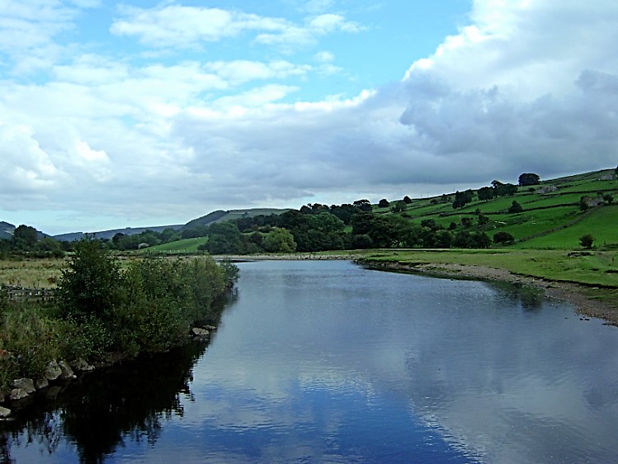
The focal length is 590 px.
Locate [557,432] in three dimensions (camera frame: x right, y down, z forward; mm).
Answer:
(8138, 6557, 19381)

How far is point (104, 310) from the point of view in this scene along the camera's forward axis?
30430 millimetres

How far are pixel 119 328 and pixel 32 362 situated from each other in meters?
6.16

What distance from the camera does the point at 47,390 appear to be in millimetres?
24836

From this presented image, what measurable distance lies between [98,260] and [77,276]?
135 cm

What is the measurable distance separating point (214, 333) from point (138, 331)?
866 centimetres

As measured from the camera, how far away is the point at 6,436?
1981cm

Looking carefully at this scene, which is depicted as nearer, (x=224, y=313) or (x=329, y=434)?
(x=329, y=434)

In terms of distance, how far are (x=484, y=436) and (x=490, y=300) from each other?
3567 cm

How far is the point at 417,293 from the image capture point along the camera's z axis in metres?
60.3

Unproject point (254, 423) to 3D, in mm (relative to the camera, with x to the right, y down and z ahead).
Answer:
(-1929, 6794, 20936)

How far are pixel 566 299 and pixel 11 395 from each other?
44.2 m

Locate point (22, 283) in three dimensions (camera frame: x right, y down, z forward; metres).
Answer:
(-20.11, 3.62, 41.52)

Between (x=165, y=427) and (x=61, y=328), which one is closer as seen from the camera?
(x=165, y=427)

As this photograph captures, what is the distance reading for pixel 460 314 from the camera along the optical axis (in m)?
45.2

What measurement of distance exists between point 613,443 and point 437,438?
531 centimetres

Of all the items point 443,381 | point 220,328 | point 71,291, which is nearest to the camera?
point 443,381

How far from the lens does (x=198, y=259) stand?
57524 mm

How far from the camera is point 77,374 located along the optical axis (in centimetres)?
2749

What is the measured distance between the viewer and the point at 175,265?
137 feet

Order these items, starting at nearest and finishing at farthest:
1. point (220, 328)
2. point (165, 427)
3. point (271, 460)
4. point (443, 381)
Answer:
point (271, 460) → point (165, 427) → point (443, 381) → point (220, 328)

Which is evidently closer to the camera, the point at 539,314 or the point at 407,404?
the point at 407,404

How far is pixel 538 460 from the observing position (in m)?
17.2
